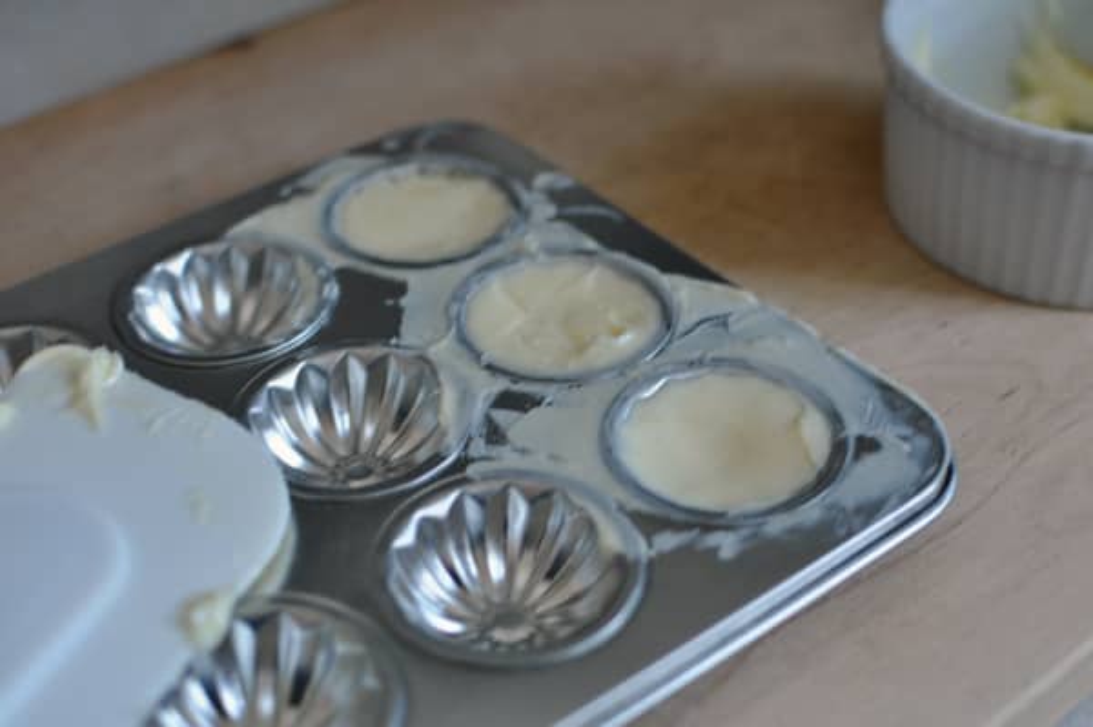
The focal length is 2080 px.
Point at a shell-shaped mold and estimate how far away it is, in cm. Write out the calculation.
Position in the image: (510, 569)
Opposite edges: (383, 569), (643, 569)
Size in pixels = 643 − 383 = 260 px
True size ≈ 6.5 cm
Distance = focal length × true size / size in pixels = 2080 × 6.5 / 260 = 52.0 cm
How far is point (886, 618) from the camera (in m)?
0.506
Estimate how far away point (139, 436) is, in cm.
53.7
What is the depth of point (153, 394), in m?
0.552
